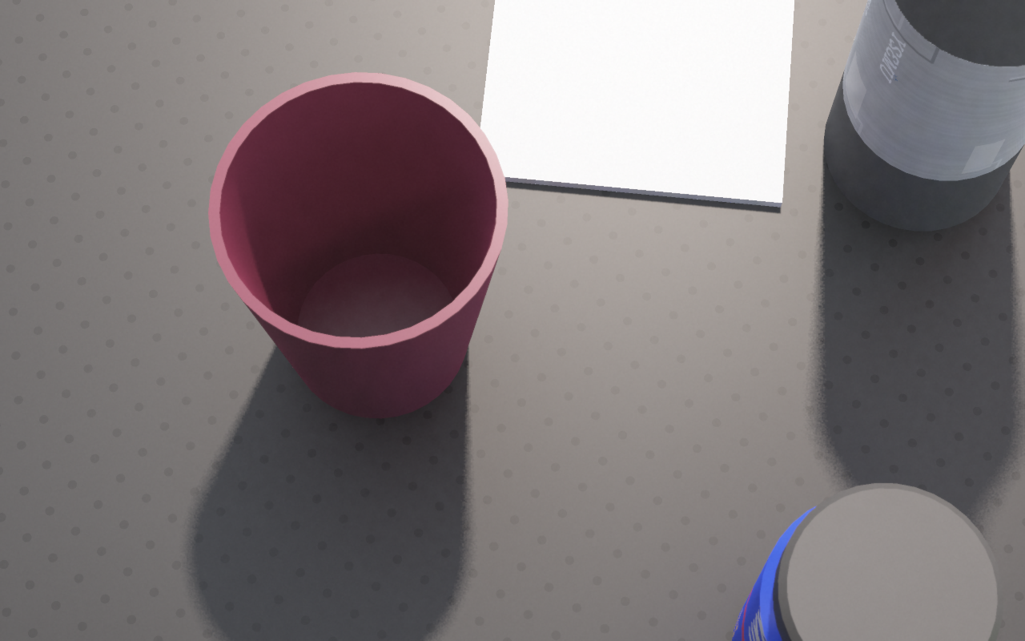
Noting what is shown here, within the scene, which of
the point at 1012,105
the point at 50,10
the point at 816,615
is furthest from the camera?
the point at 50,10

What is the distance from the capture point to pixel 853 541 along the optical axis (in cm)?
52.6

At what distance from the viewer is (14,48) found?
68.3cm

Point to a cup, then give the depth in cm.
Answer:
(362, 235), 64.3 cm

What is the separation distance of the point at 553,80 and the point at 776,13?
0.255 ft

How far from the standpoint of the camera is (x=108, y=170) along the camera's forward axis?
668 mm

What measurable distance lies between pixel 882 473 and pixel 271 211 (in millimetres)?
202

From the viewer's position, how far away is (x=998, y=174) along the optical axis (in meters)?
0.64

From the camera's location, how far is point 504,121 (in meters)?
0.67

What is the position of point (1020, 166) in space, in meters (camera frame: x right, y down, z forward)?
(0.164, -0.050, 0.671)

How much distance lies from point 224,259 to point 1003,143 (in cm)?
23.0

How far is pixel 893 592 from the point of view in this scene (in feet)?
1.71

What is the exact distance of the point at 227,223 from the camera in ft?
1.84

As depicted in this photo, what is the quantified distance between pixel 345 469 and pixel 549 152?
0.402 ft

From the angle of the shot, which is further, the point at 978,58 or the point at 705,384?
the point at 705,384

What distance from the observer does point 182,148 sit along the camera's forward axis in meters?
0.67

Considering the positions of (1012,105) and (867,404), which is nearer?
(1012,105)

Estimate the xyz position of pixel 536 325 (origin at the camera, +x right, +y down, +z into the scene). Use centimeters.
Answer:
(0.8, 0.2, 65.1)
